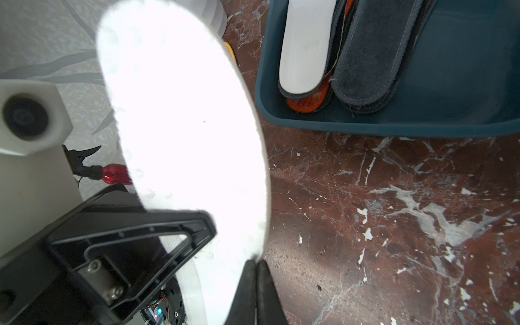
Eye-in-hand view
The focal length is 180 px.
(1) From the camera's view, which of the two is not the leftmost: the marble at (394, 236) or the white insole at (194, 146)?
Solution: The marble.
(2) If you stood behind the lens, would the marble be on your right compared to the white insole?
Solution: Yes.
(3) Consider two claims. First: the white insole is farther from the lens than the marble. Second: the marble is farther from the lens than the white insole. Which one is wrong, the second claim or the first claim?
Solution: The first claim.
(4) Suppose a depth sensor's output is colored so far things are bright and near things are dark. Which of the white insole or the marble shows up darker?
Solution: The white insole.
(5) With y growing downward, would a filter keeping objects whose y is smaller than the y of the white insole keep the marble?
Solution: No.
